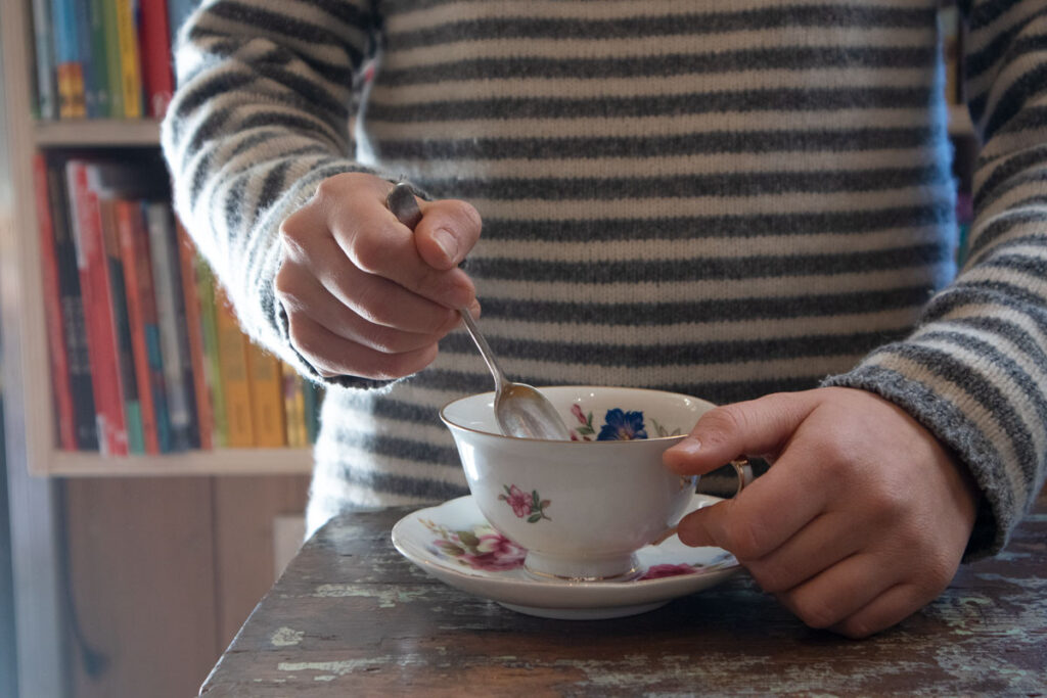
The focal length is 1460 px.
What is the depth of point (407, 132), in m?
0.805
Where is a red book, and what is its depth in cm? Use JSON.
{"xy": [53, 311], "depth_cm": 114.7}
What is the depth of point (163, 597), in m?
1.328
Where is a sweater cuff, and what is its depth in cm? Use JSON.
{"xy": [952, 438], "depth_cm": 57.7}
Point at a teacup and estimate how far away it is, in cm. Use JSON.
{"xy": [580, 476], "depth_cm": 56.5}
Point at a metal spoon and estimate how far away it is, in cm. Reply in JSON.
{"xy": [507, 393], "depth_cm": 64.0}
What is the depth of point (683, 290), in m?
0.747
